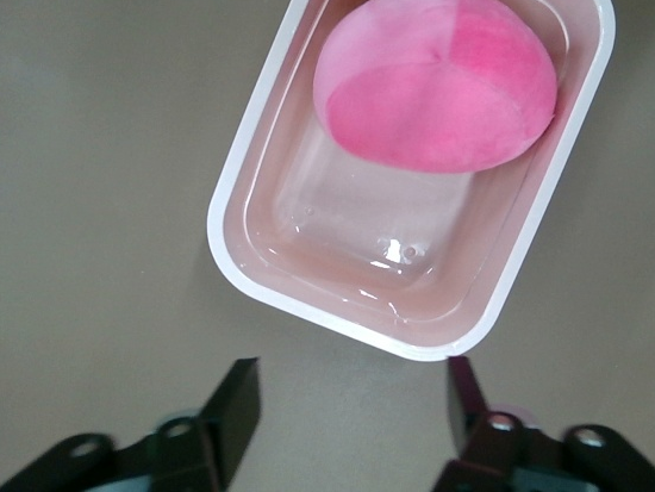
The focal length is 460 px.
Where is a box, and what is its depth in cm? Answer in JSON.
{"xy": [401, 260], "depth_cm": 46.7}
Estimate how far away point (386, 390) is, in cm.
49.0
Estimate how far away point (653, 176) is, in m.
0.48
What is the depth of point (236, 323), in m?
0.48
